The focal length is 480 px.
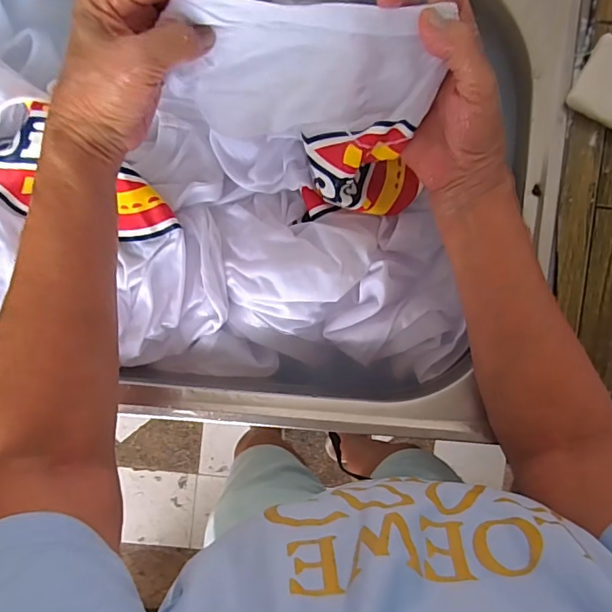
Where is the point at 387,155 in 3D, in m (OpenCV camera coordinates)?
(0.061, -0.106, 0.357)

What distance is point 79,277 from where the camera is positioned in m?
0.319

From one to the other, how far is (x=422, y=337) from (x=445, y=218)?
11.0 cm

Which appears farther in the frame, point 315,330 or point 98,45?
point 315,330

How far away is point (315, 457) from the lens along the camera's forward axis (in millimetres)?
1210

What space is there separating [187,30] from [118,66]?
0.150 feet

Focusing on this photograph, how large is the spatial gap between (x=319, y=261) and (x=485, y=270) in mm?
126

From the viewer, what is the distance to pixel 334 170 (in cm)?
35.2

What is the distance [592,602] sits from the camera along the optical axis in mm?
166

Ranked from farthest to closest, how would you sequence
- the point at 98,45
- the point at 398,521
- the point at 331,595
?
the point at 98,45
the point at 398,521
the point at 331,595

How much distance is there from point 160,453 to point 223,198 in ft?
3.150

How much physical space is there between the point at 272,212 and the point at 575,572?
328 millimetres

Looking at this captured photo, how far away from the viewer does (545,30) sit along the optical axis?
1.266ft

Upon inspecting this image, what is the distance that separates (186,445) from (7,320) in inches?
38.89

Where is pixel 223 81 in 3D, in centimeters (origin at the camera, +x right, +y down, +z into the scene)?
(-5.3, -14.7, 35.2)

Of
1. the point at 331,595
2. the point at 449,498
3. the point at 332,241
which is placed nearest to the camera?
the point at 331,595

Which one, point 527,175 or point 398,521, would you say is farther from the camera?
point 527,175

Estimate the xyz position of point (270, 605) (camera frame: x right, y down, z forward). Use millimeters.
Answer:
(-15, 129, 193)

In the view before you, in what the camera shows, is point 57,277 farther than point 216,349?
No

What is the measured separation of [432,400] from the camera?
1.277 feet

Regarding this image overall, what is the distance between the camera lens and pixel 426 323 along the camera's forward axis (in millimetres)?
418

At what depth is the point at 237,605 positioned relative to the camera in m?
0.197

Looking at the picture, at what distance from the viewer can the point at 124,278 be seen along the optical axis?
16.59 inches
